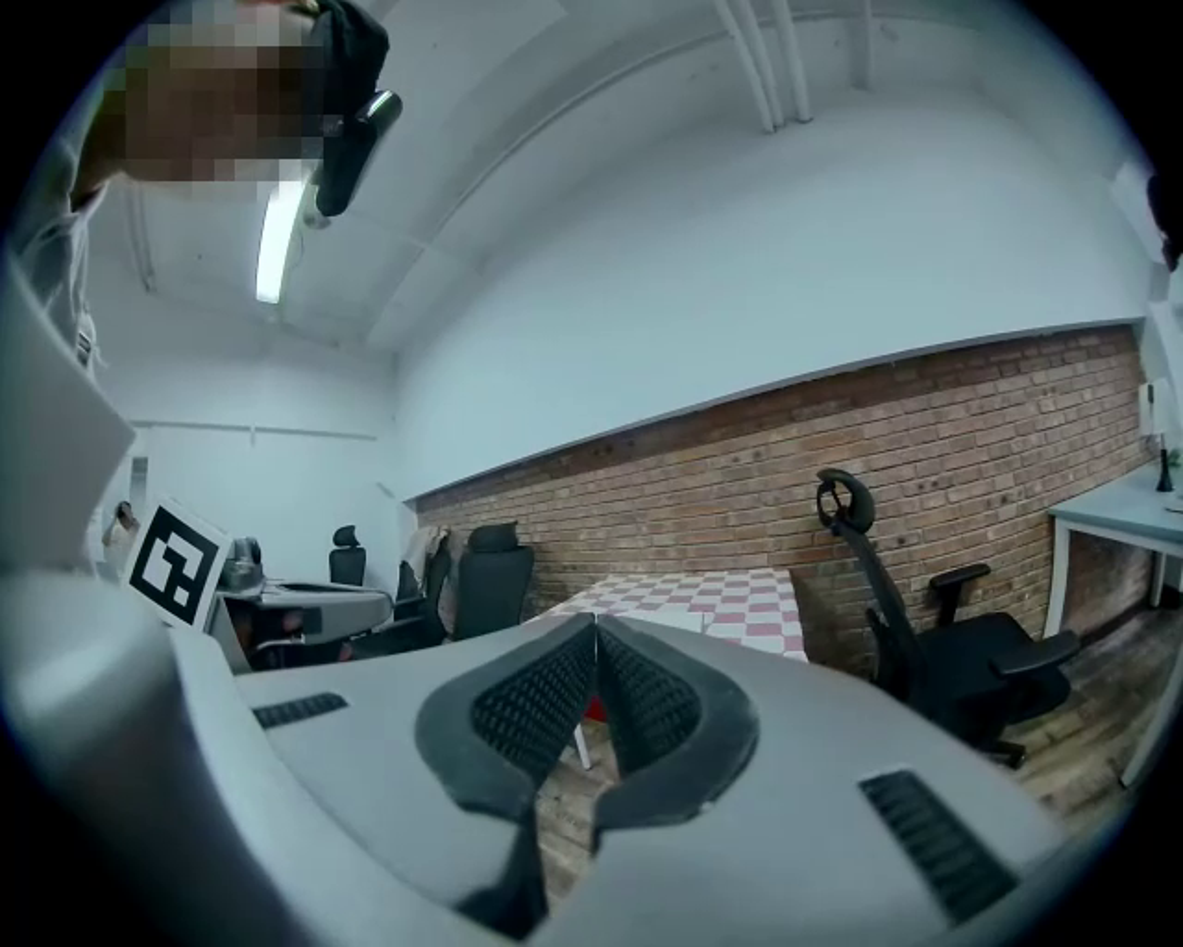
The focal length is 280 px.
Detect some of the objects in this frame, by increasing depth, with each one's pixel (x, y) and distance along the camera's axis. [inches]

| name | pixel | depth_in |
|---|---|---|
| red checkered tablecloth | [756, 609] | 26.3 |
| black office chair | [416, 624] | 50.3 |
| black office chair | [494, 570] | 55.4 |
| black office chair | [348, 559] | 72.5 |

